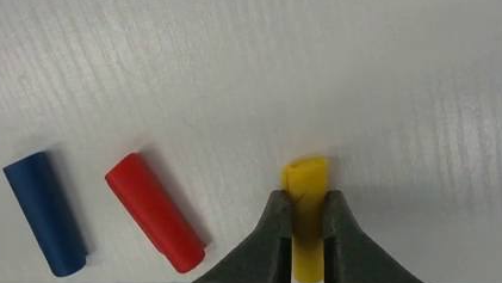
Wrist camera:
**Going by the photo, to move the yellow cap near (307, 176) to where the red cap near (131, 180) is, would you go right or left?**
Left.

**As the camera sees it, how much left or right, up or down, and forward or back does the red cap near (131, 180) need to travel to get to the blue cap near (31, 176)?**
Left: 1.2 inches; up: 0.1 inches; forward: 0.0 inches.

